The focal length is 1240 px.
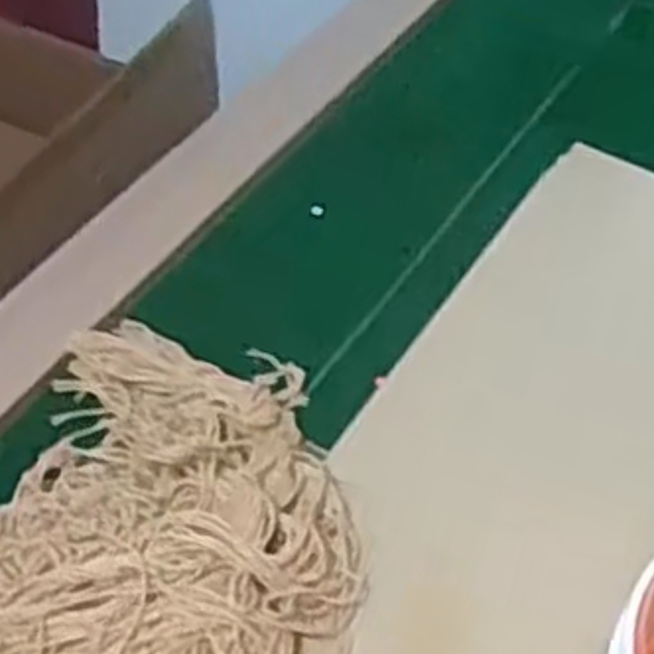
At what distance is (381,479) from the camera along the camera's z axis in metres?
0.588

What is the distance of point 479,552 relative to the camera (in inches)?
22.40

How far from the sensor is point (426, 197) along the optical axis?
30.59 inches

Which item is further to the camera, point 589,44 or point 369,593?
point 589,44

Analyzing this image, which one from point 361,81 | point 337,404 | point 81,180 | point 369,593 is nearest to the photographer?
point 369,593

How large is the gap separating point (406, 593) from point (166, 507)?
0.115 metres

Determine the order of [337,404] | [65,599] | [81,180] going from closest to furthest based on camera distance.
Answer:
[65,599]
[337,404]
[81,180]

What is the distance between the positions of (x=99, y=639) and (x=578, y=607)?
215mm

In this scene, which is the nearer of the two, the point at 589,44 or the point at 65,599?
the point at 65,599

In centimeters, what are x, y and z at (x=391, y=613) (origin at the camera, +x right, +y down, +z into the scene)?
(2.8, 12.4, 53.2)

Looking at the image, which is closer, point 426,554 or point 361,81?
point 426,554

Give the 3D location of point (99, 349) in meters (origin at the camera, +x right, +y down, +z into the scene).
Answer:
(-0.113, 0.011, 0.612)

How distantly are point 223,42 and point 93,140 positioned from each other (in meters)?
0.466

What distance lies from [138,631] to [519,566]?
0.184 m

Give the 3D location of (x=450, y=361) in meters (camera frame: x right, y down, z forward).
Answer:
(0.064, 0.018, 0.651)

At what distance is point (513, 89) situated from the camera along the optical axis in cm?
83.1

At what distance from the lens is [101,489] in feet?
1.746

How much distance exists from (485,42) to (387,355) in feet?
0.987

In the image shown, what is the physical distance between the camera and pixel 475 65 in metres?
0.830

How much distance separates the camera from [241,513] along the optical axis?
0.513m

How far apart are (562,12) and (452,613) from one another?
0.488m

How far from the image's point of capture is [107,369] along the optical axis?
604 mm

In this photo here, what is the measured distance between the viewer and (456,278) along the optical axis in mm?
679
